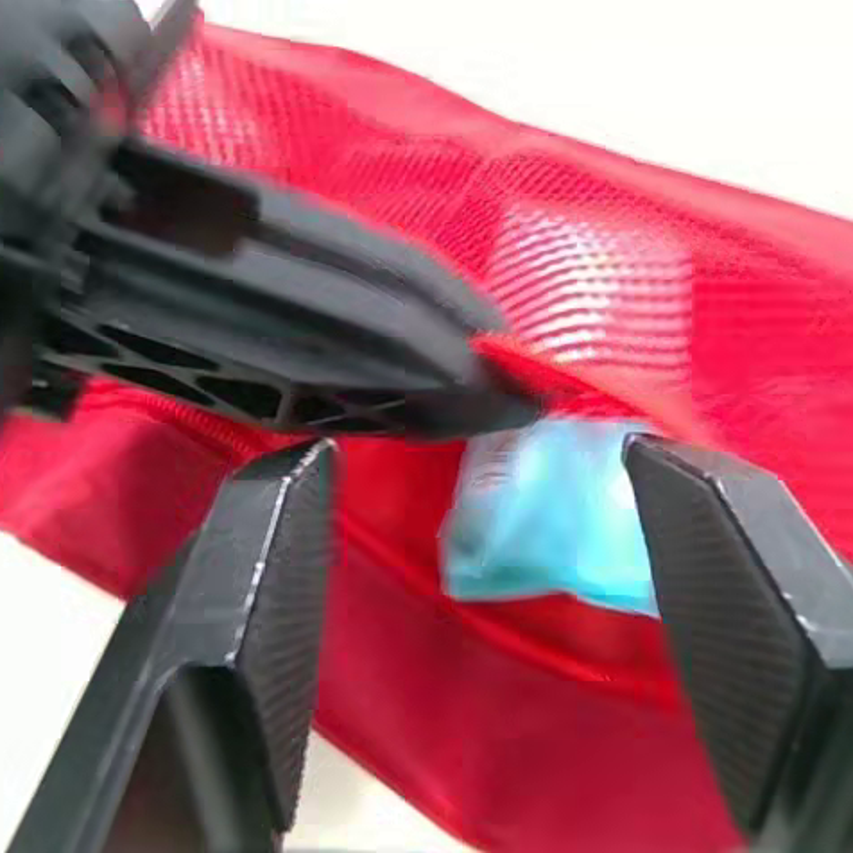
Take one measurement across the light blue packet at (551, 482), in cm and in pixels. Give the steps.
Physical size: about 3.3 cm
Endpoints: (548, 594), (554, 418)
Apparent size = sqrt((554 - 548)^2 + (594 - 418)^2) = 176 px
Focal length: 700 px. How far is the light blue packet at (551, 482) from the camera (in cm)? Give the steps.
Distance from the camera = focal length * physical size / apparent size = 700 * 3.3 / 176 = 13.1 cm
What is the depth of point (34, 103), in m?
0.084
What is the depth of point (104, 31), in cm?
9.6
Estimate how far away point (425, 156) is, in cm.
19.4
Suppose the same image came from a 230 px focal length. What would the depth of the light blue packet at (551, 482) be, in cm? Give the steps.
Distance from the camera = focal length * physical size / apparent size = 230 * 3.3 / 176 = 4.3 cm
